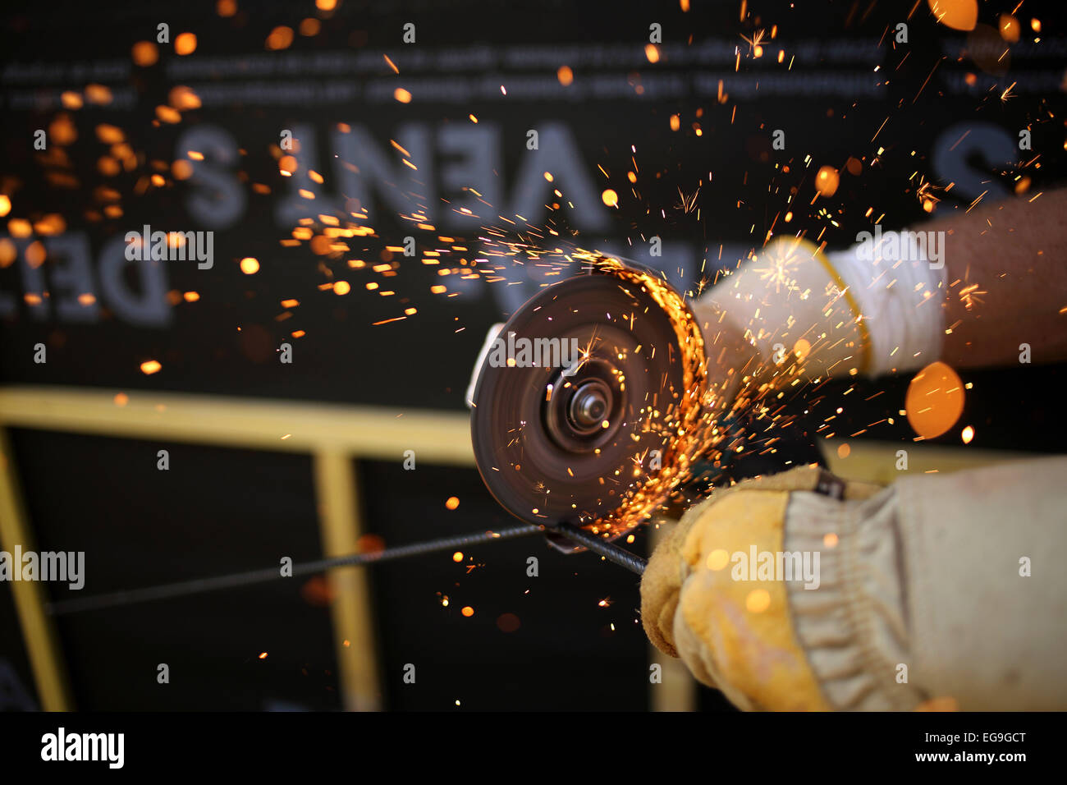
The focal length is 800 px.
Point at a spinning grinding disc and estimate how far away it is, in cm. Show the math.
Location: (589, 400)
Edges: (538, 521), (643, 273)
Apparent size = √((643 − 538)² + (521 − 273)²) = 269 px
True size ≈ 13.1 cm
Distance from the camera = focal length × true size ÷ apparent size = 800 × 13.1 ÷ 269 = 39.0 cm
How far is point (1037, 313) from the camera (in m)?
0.486
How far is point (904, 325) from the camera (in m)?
0.478
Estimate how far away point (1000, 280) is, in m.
0.481
